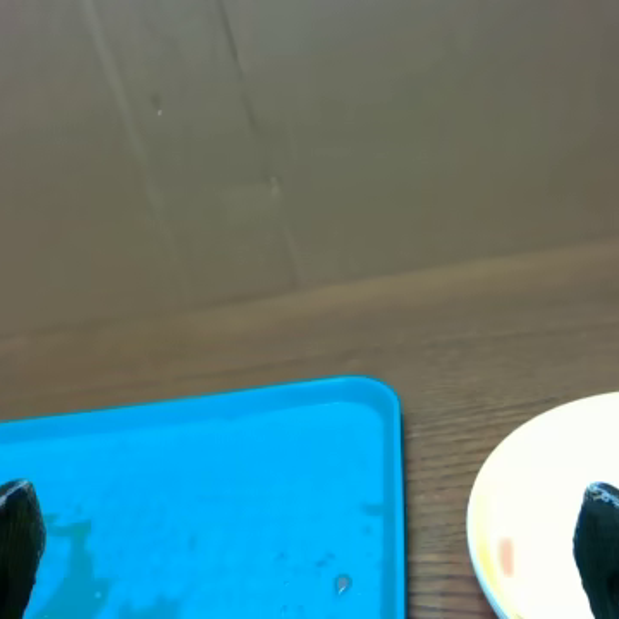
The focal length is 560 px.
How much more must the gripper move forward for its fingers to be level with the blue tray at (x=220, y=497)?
21.1 cm
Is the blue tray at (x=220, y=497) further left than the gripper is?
yes
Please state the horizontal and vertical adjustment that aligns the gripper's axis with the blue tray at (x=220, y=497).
5.8 cm left, 19.6 cm down
